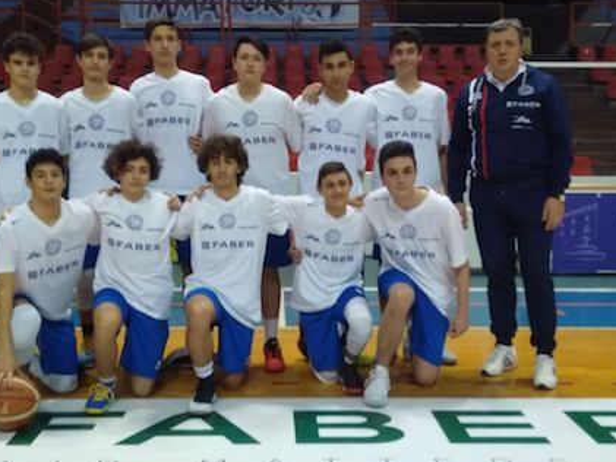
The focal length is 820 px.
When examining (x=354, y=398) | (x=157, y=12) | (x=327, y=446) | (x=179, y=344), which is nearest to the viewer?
(x=327, y=446)

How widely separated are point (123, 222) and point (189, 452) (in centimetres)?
121

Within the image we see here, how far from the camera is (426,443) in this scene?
3.46m

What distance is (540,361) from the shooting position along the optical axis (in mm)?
4283

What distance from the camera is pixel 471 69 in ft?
38.8

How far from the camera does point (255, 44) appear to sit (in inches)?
166

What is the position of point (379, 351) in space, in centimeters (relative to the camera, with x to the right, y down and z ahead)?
(35, 60, 409)

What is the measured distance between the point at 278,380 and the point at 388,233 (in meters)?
0.98

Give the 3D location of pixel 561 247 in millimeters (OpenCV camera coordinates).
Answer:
(2304, 151, 7570)

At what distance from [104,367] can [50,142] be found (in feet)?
3.95

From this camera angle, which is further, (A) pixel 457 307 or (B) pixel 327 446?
(A) pixel 457 307

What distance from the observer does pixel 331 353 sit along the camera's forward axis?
168 inches

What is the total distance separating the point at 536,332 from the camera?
4.31 metres

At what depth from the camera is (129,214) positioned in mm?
3959

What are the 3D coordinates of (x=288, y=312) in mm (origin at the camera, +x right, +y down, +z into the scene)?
(-142, 600, 6068)

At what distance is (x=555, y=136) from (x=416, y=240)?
85 centimetres

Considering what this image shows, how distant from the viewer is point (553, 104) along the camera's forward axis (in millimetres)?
4033

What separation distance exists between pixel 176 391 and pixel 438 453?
1.44 metres

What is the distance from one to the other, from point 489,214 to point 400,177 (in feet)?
1.92

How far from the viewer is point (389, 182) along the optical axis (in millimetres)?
4010

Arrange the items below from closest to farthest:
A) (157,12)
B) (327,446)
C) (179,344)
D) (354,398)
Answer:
(327,446) < (354,398) < (179,344) < (157,12)

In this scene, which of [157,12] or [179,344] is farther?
[157,12]

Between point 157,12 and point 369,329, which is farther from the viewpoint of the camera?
point 157,12
